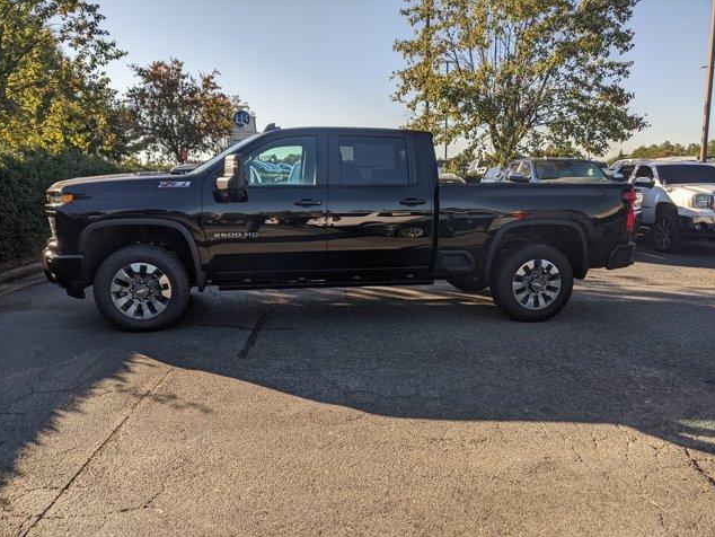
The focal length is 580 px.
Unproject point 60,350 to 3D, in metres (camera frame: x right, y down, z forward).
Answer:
(-2.67, 0.74, 5.17)

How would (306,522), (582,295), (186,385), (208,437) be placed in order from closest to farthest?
1. (306,522)
2. (208,437)
3. (186,385)
4. (582,295)

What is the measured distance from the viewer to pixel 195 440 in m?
3.46

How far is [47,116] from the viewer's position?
1694cm

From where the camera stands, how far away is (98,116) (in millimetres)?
16844

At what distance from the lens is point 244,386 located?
14.1ft

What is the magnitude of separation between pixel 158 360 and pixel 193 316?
1503 mm

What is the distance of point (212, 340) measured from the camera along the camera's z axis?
216 inches

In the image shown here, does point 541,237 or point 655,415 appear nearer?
point 655,415

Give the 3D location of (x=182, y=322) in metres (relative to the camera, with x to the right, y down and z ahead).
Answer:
(-1.86, 0.57, 6.11)

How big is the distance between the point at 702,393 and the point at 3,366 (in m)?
5.43

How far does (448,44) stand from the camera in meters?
18.3

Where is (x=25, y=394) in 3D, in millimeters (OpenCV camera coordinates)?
(-2393, 906, 4144)

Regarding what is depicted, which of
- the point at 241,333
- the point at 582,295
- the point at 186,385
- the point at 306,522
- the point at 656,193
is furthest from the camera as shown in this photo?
the point at 656,193

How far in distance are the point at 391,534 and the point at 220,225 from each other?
3.71 meters

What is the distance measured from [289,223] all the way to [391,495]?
3304 millimetres

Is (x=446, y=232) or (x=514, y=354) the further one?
(x=446, y=232)

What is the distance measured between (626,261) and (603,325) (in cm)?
80

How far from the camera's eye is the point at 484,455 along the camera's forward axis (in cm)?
327

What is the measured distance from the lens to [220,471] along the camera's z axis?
3.10 m

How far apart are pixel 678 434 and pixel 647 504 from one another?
91 cm

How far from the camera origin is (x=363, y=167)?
233 inches

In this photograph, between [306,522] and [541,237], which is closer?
[306,522]
